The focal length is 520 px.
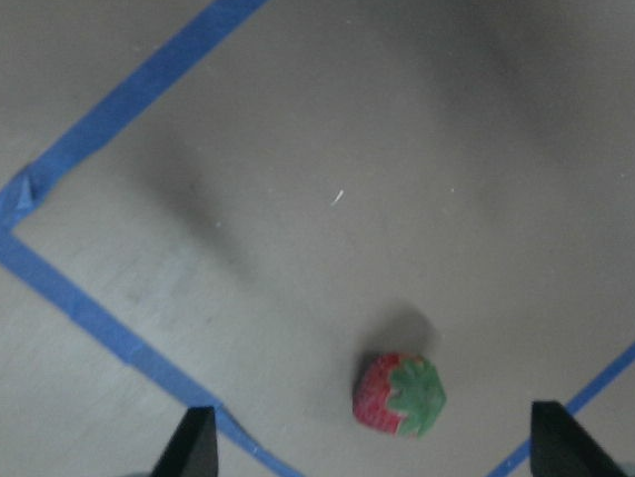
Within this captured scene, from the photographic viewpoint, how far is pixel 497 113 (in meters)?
0.19

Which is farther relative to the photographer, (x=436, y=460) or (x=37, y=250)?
(x=436, y=460)

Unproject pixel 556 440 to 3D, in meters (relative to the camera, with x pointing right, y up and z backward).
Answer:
(0.060, -0.051, -0.128)

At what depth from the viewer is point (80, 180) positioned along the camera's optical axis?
0.529 ft

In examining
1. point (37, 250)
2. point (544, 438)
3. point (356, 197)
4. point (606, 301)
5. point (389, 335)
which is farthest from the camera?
point (606, 301)

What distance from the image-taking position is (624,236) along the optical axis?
225 mm

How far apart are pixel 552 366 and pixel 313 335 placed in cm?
12.0

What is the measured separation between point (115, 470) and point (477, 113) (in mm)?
191

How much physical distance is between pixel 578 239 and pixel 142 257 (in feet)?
0.58

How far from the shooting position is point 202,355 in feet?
0.63

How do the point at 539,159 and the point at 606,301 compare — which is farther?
the point at 606,301

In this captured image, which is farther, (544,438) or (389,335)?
(389,335)

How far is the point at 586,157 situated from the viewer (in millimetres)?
206

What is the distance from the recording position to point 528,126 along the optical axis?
0.20m

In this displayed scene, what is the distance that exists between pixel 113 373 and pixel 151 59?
0.11 metres

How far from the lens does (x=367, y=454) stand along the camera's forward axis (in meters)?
0.23

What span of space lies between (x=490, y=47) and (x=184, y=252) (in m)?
0.13

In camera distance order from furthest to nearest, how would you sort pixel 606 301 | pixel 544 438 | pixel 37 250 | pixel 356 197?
1. pixel 606 301
2. pixel 356 197
3. pixel 37 250
4. pixel 544 438

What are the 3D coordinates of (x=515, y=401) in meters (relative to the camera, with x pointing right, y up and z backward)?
(0.093, -0.077, -0.242)

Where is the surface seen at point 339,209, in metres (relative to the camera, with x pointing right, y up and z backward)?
(0.008, 0.010, -0.187)

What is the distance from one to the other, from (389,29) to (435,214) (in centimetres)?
6.9

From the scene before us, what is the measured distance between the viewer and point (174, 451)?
0.12 m

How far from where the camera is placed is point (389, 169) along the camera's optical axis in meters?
0.19
